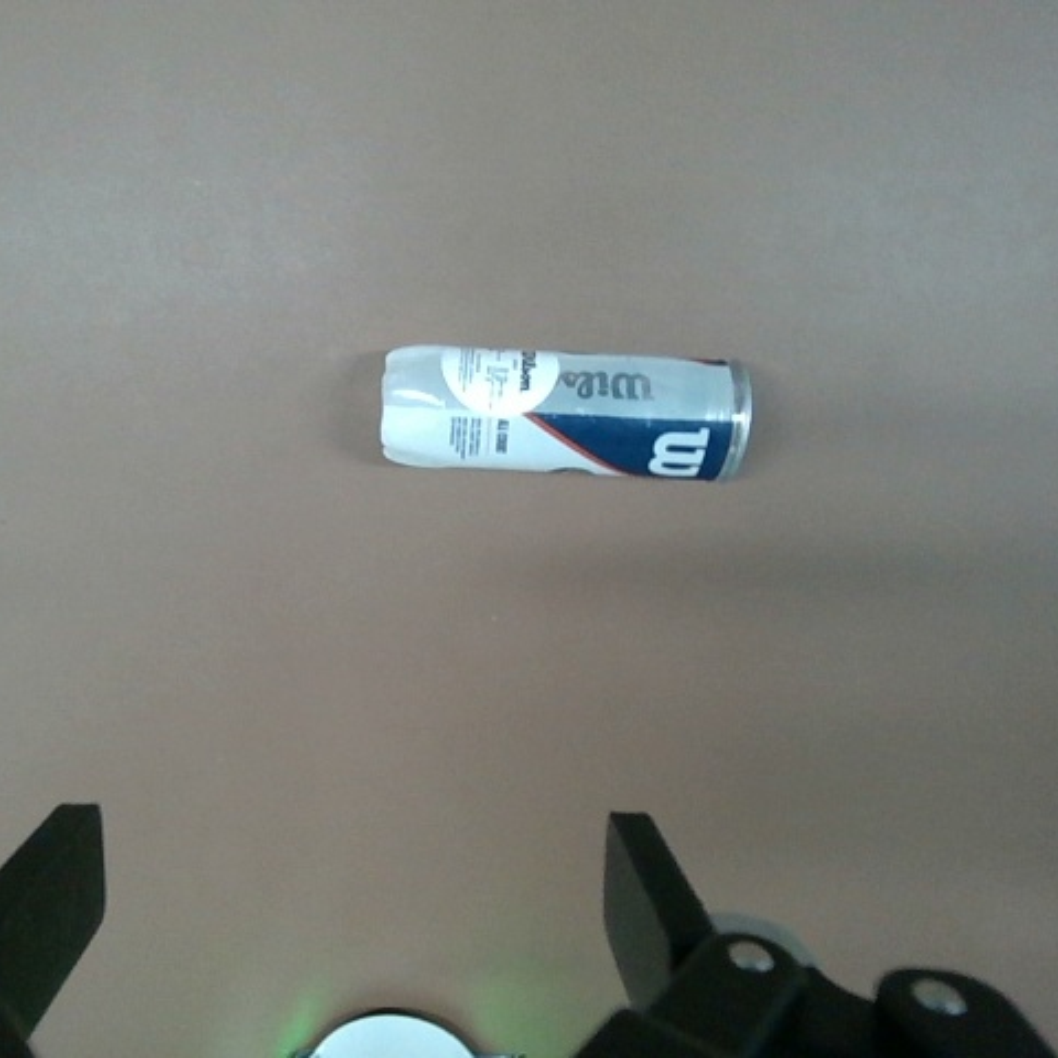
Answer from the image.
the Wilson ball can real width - 7.1 centimetres
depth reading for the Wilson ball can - 49.9 centimetres
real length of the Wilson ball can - 21.8 centimetres
